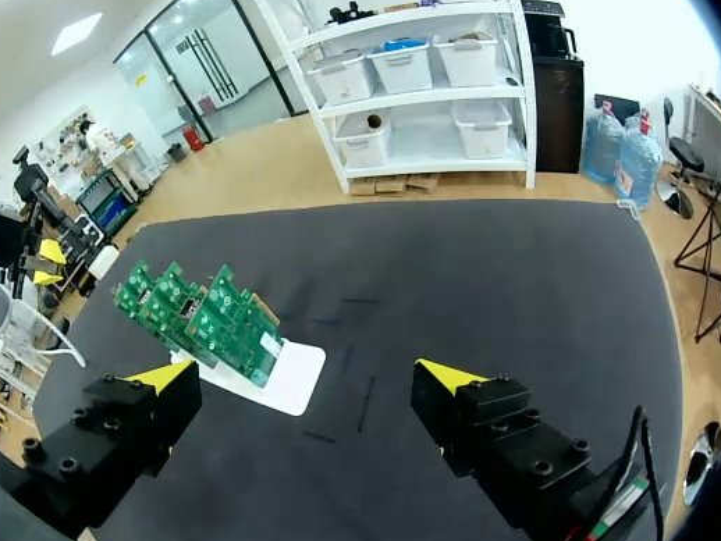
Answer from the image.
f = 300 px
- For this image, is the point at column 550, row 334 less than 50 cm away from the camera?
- yes
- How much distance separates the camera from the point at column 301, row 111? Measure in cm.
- About 324.0 cm from the camera.
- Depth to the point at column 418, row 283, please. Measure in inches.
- It's about 13.2 in away.
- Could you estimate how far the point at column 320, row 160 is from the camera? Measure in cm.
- Estimated at 220.6 cm.
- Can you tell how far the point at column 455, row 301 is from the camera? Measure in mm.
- About 307 mm.
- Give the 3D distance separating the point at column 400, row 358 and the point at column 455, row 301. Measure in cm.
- Somewhere around 8.6 cm.
